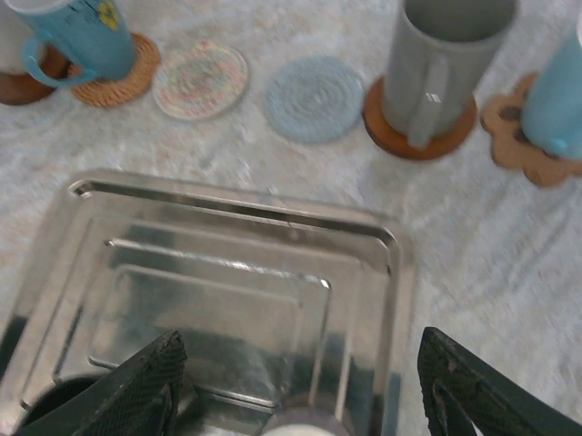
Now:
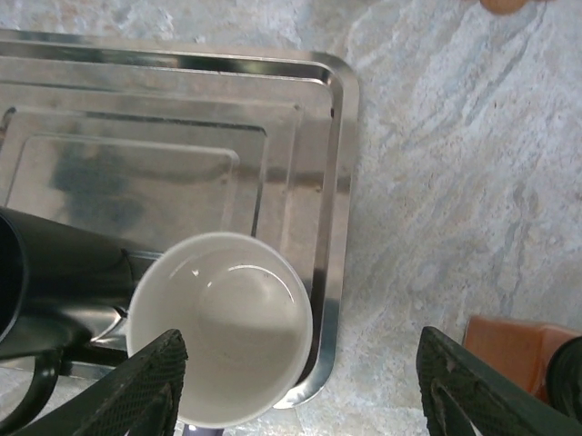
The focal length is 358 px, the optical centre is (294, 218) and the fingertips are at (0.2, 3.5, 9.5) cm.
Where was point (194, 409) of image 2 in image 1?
out of view
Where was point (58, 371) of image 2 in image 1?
out of view
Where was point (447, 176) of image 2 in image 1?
[495, 342]
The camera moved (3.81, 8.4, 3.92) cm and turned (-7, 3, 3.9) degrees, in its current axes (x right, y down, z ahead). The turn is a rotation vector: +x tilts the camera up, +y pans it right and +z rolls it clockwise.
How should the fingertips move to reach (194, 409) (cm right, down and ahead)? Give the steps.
Match in image 1: out of view, so can't triangulate
Depth by eye ≈ 16.1 cm
Right of the camera ≈ -4.6 cm
Down from the camera ≈ 8.7 cm
From the fingertips = (right, down, depth) - fingertips = (-4.6, 8.7, 16.1) - (0.2, 3.5, 9.5) = (-4.8, 5.2, 6.6) cm
Between the fingers? no
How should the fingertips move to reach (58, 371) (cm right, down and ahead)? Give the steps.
Match in image 1: out of view, so can't triangulate
Depth by eye ≈ 22.6 cm
Right of the camera ≈ -15.2 cm
Down from the camera ≈ 9.8 cm
From the fingertips = (right, down, depth) - fingertips = (-15.2, 9.8, 22.6) - (0.2, 3.5, 9.5) = (-15.4, 6.3, 13.1) cm
Between the fingers? no
